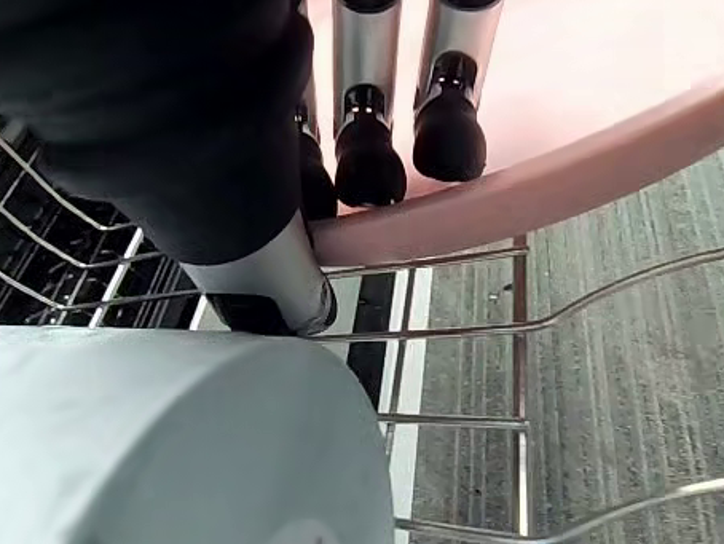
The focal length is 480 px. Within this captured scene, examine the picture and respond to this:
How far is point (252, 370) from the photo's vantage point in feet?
0.214

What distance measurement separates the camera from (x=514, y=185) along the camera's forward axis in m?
0.099

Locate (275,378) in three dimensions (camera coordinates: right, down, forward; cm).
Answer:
(-1.3, 1.6, 7.0)

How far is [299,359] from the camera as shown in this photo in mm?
75

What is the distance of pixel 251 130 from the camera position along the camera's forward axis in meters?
0.060

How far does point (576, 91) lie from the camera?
14.5cm

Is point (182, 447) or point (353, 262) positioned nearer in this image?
point (182, 447)

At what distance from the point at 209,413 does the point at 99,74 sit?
40 millimetres

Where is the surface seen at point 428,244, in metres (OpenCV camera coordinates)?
(0.014, -0.006, 0.104)

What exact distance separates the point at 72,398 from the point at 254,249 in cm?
3.4

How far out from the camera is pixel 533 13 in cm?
17.5

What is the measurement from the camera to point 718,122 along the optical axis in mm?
96

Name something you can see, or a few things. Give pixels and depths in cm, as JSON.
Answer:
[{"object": "cup", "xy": [70, 492], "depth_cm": 4.4}, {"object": "pink plate", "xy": [627, 77], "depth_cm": 14.1}]

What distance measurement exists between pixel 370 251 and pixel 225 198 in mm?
45

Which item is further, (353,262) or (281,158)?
(353,262)

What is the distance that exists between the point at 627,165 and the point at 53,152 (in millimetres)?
97

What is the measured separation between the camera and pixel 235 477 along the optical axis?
0.061 m

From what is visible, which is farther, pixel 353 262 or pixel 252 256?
pixel 353 262
